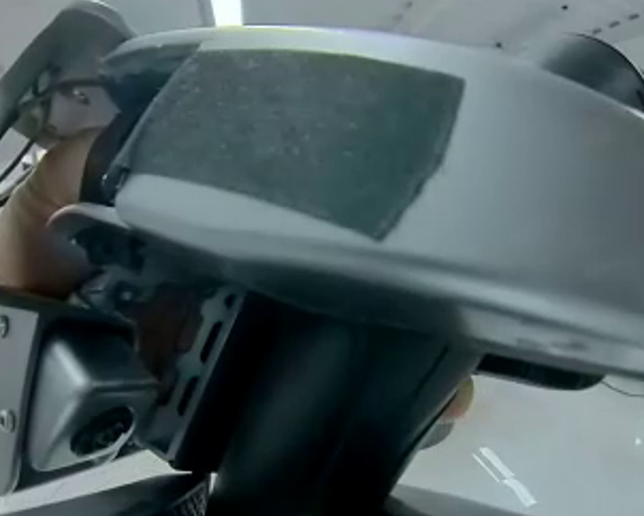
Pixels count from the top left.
1. I want to know how far pixel column 487, row 425 is from the camera.
~131 centimetres
2. What is the distance between pixel column 419, row 480 and pixel column 483, row 450, measured point to point?
~33 centimetres
3. Where along the depth axis is pixel column 568, row 412, counting from the camera?
~132 centimetres
